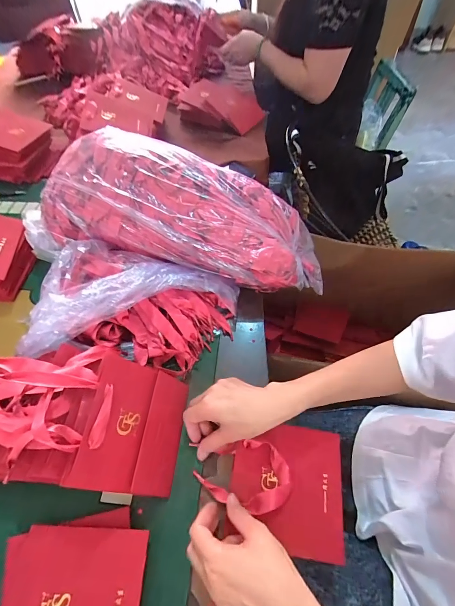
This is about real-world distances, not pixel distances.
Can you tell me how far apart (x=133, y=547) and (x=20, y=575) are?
123 mm

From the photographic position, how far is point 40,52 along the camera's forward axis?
1119 millimetres

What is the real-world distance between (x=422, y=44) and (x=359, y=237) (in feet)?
6.503

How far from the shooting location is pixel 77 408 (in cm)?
33.6

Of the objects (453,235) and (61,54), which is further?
(453,235)

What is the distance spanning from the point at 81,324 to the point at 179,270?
164mm

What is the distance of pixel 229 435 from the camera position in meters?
0.373

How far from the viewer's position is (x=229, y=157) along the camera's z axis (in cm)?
85.8

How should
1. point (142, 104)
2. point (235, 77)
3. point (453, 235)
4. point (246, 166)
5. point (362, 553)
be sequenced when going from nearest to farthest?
point (362, 553) → point (246, 166) → point (142, 104) → point (235, 77) → point (453, 235)

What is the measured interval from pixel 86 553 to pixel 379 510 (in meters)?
0.387

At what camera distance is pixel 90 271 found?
0.489m

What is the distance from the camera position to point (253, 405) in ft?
1.196

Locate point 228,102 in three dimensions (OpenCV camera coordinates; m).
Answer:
(0.002, -0.559, 0.845)

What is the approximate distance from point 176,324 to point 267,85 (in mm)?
797

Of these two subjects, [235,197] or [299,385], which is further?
[235,197]

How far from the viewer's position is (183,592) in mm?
353

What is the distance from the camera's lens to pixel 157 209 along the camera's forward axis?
19.00 inches

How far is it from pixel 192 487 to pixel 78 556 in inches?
5.73

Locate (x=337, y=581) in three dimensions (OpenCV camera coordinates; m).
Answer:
(0.144, 0.365, 0.398)

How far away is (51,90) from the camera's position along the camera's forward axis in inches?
46.08

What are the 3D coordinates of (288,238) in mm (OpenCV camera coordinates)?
(107, -113, 529)

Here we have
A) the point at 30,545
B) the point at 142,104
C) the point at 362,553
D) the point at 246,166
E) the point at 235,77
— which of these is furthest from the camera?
the point at 235,77
